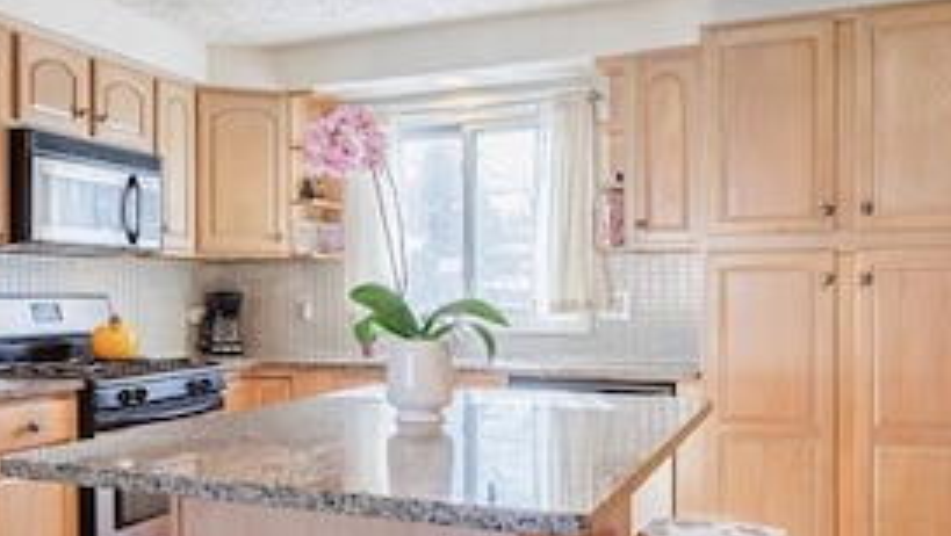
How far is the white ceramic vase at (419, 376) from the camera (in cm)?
185.2
